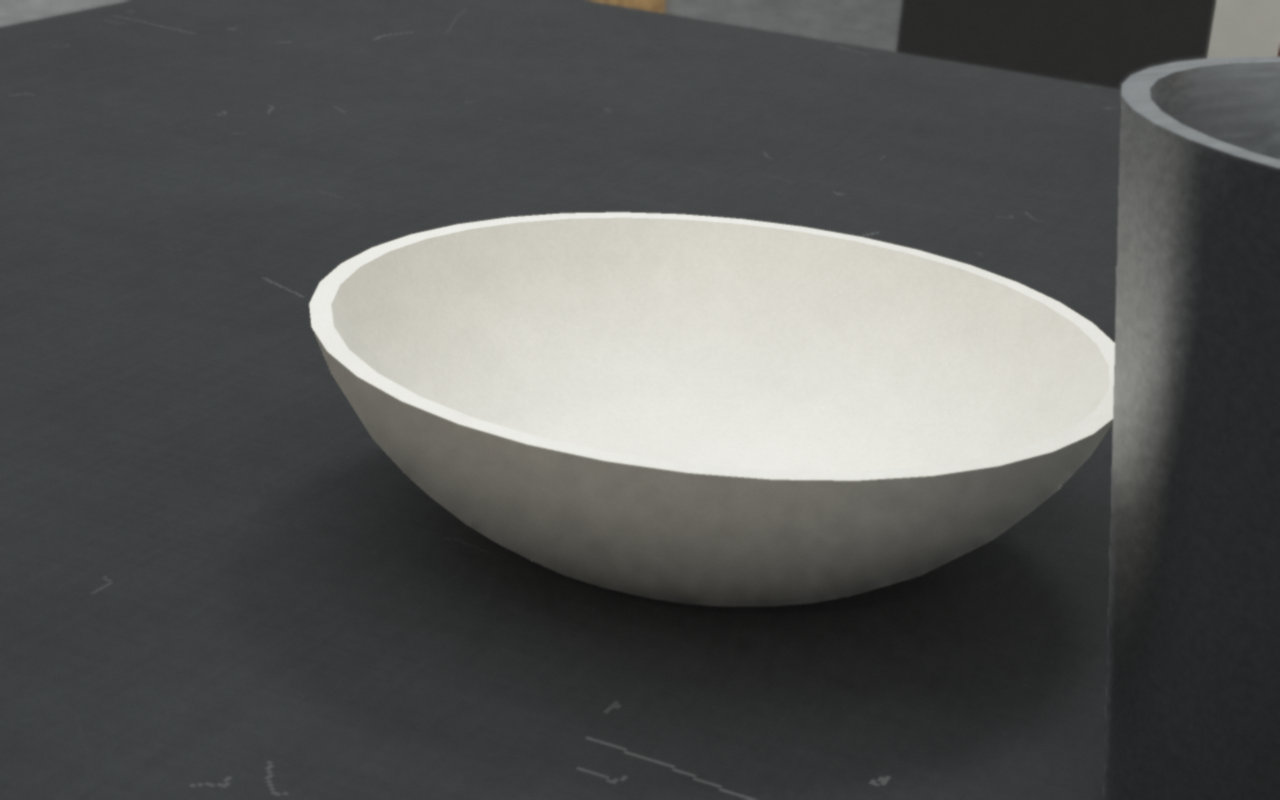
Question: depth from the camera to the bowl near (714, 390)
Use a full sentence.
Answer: As far as I can tell, the bowl near (714, 390) is 36.7 cm from the camera.

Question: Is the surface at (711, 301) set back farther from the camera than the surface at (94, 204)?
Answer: No

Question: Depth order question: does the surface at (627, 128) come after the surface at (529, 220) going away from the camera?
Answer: Yes

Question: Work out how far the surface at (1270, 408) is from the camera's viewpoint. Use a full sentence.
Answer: The camera is separated from the surface at (1270, 408) by 21.8 cm.

